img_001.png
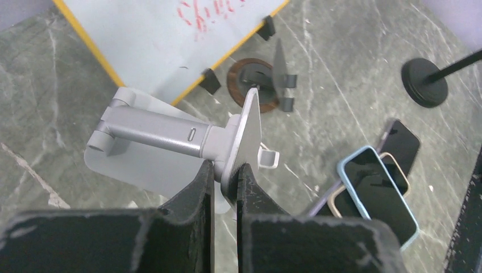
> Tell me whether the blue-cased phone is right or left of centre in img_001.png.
right
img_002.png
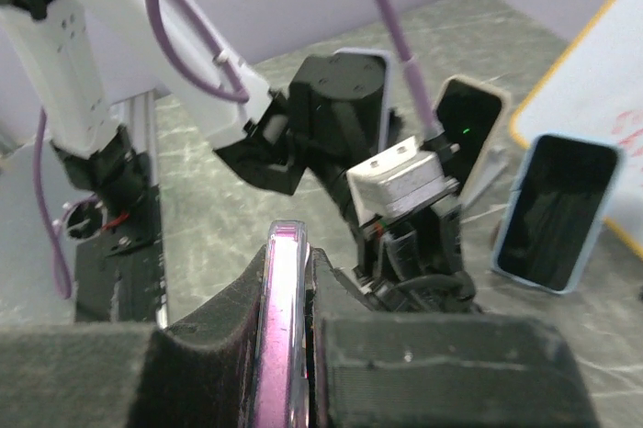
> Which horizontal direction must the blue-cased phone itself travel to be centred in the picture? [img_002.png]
left
